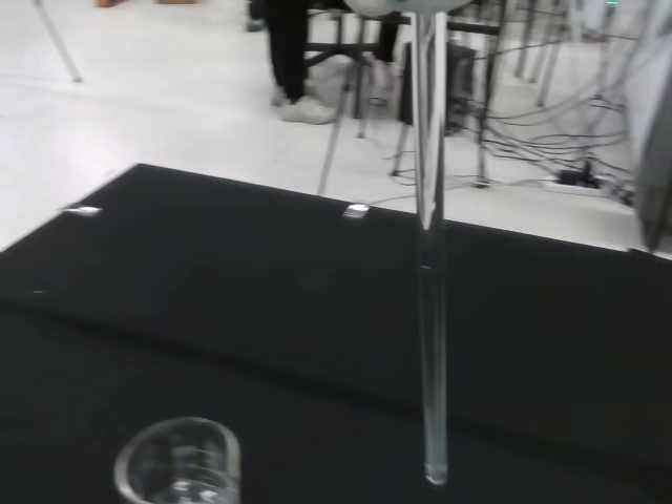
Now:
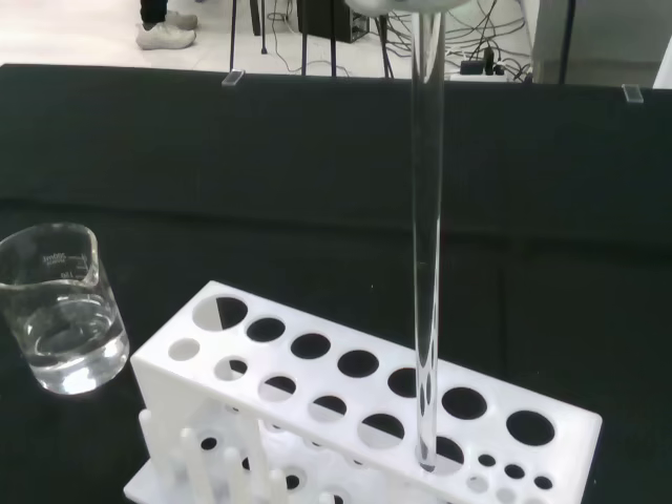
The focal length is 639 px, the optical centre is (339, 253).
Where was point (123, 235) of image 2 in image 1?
[241, 394]
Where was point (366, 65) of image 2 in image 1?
[460, 163]
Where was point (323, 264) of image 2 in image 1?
[450, 469]
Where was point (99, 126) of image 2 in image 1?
[223, 252]
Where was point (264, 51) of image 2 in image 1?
[361, 136]
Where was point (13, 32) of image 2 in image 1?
[128, 88]
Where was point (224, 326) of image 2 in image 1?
out of view
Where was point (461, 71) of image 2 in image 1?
[557, 180]
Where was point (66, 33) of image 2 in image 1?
[177, 95]
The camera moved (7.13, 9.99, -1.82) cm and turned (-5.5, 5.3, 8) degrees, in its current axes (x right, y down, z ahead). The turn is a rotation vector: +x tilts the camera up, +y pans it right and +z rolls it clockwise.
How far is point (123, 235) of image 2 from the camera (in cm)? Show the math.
Match in image 1: (241, 394)
Lens distortion: small
With the camera's turn undone = (241, 394) rotated by (5.5, -5.3, -8) degrees = (198, 349)
Disparity in y = 349 − 235 = 114 px
Pixels from centre = 349 − 253 = 96 px
Depth = (focal length × move down − pixels from centre × move ahead) / disparity = (639 × 9.99 − 96 × (-1.82)) / 114 = (6383.61 − (-174.72)) / 114 = 6558.33 / 114 = 57.5 cm
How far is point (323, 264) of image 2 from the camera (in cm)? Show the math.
Match in image 1: (450, 469)
Lens distortion: small
With the camera's turn undone = (450, 469) rotated by (5.5, -5.3, -8) degrees = (412, 388)
Disparity in y = 388 − 264 = 124 px
Pixels from centre = 388 − 253 = 135 px
Depth = (focal length × move down − pixels from centre × move ahead) / disparity = (639 × 9.99 − 135 × (-1.82)) / 124 = (6383.61 − (-245.7)) / 124 = 6629.31 / 124 = 53.5 cm
